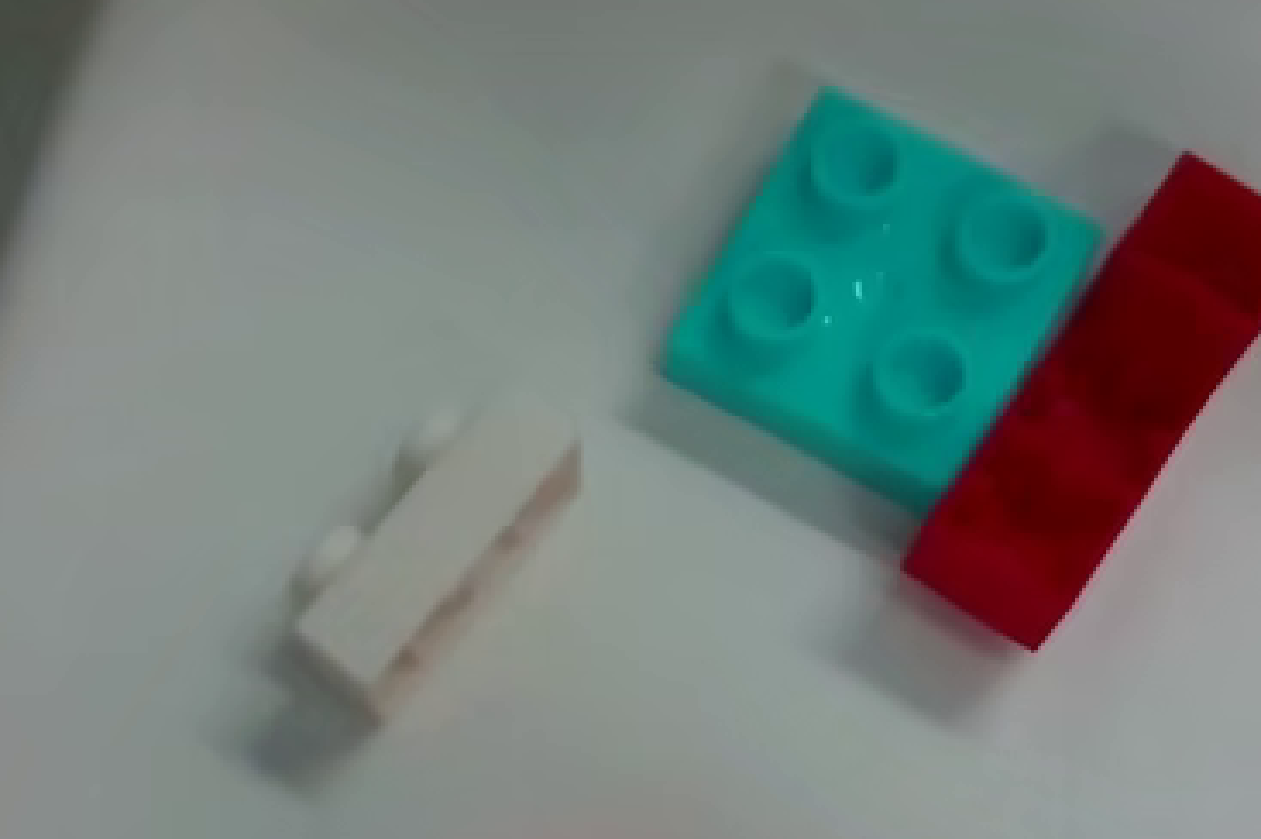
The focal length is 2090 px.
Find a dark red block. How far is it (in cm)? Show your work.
Position in the image: (1111, 400)
Edge pixels: (964, 612), (1253, 189)
Span in the image = √((1253 − 964)² + (612 − 189)²) = 512 px
True span ≈ 4.9 cm
Distance = focal length × true span / span in the image = 2090 × 4.9 / 512 = 20.0 cm
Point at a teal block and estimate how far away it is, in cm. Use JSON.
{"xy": [881, 297], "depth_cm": 20.1}
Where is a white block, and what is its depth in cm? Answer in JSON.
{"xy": [444, 569], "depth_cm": 19.4}
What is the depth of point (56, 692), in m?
0.208
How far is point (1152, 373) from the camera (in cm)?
19.9
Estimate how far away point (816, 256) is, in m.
0.203
